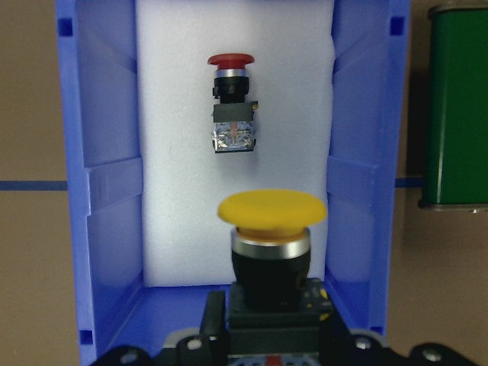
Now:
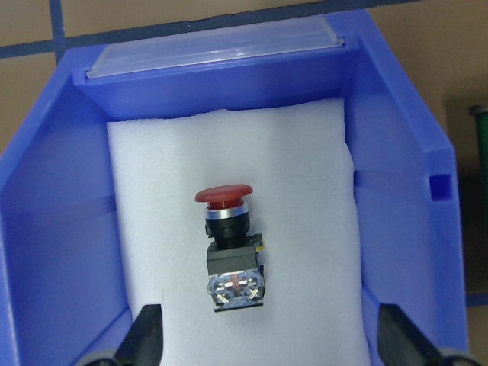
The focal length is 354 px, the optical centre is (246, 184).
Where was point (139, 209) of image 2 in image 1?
[156, 73]
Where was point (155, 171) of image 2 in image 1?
[172, 42]
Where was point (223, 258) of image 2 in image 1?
[226, 110]
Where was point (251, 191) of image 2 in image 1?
[253, 60]
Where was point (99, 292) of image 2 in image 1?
[123, 127]
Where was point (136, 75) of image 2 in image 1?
out of view
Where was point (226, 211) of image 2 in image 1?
[232, 71]
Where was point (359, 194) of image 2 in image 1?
[336, 77]
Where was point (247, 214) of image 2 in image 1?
[248, 79]
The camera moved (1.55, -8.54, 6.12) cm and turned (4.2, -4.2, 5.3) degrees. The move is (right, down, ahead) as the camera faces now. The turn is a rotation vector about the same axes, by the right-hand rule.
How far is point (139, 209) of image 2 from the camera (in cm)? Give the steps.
Same point in image 1: (156, 73)
Lens distortion: small
With the camera's turn undone = (156, 73) rotated by (-4.2, 4.2, -5.3) degrees = (176, 110)
Disparity in y = 110 − 209 = -99 px
Pixels from centre = 110 − 184 = -74 px
Depth = (focal length × move down − pixels from centre × move ahead) ÷ disparity = (354 × (-8.54) − (-74) × 6.12) ÷ (-99) = (-3023.16 − (-452.88)) ÷ (-99) = -2570.28 ÷ (-99) = 26.0 cm
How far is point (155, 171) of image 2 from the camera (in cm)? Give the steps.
Same point in image 1: (172, 42)
Lens distortion: small
With the camera's turn undone = (172, 42) rotated by (-4.2, 4.2, -5.3) degrees = (189, 79)
Disparity in y = 79 − 171 = -92 px
Pixels from centre = 79 − 184 = -105 px
Depth = (focal length × move down − pixels from centre × move ahead) ÷ disparity = (354 × (-8.54) − (-105) × 6.12) ÷ (-92) = (-3023.16 − (-642.6)) ÷ (-92) = -2380.56 ÷ (-92) = 25.9 cm
